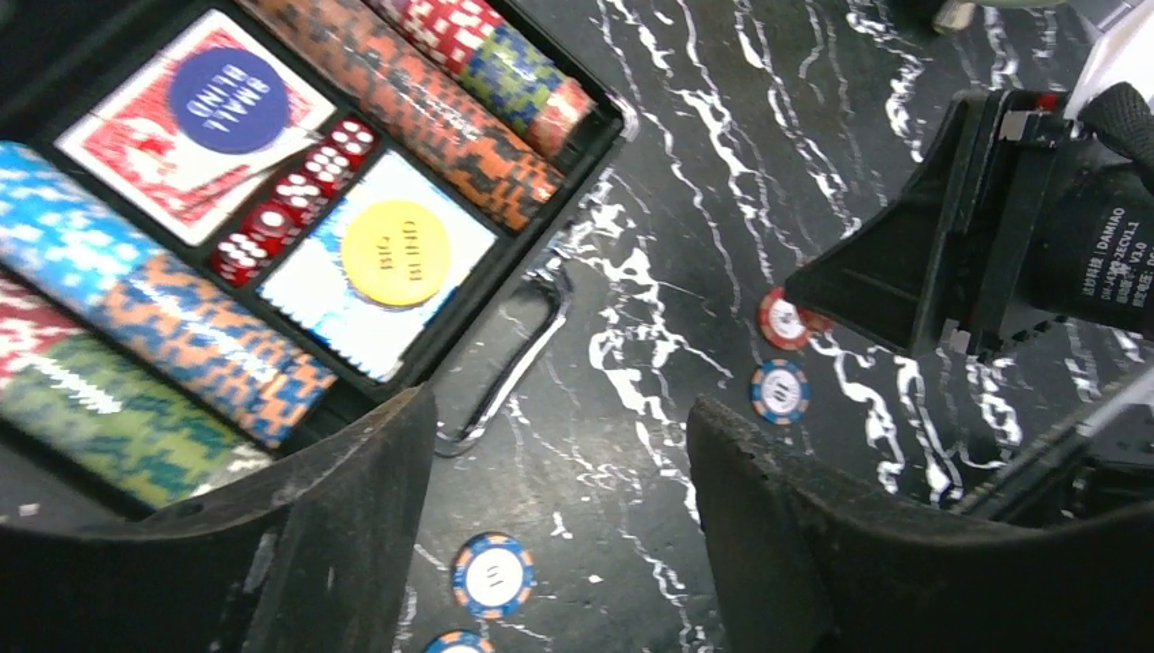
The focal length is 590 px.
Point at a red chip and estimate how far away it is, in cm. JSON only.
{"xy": [779, 320], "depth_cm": 36.7}
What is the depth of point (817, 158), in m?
0.394
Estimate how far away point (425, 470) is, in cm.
13.9
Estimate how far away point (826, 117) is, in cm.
40.0
